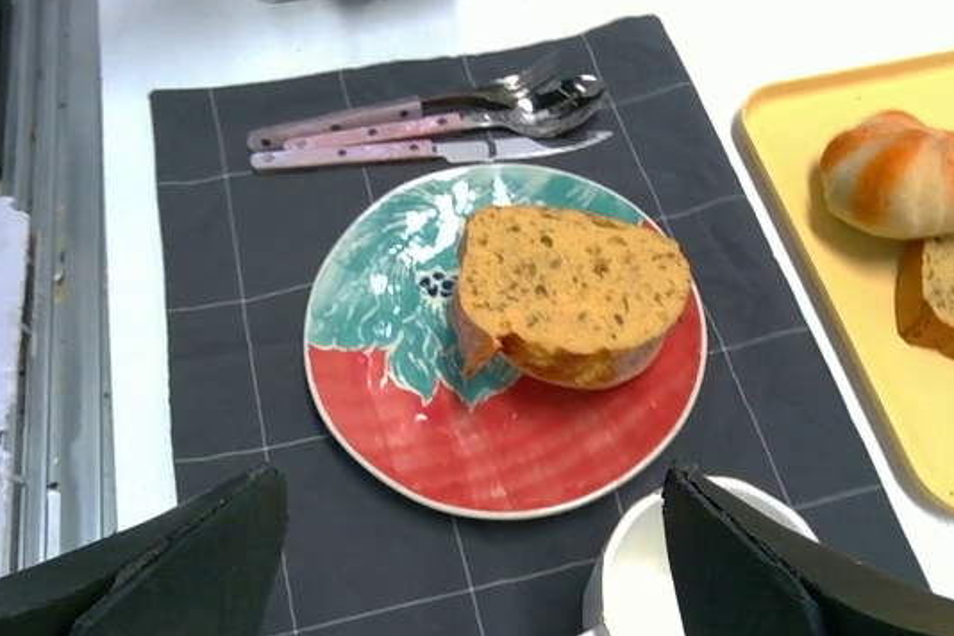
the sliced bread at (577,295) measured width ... 4.2 inches
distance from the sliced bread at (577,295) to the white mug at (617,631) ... 6.4 inches
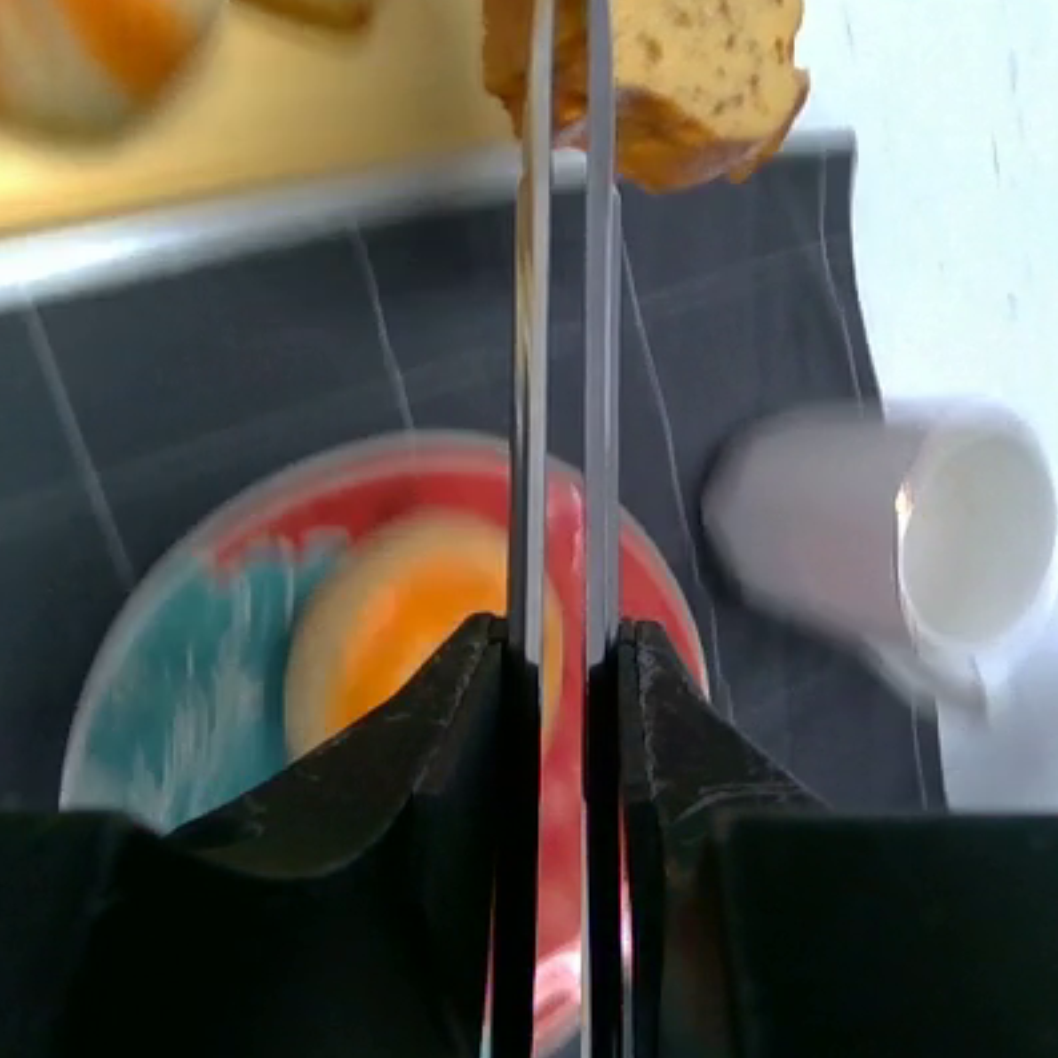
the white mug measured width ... 4.8 inches
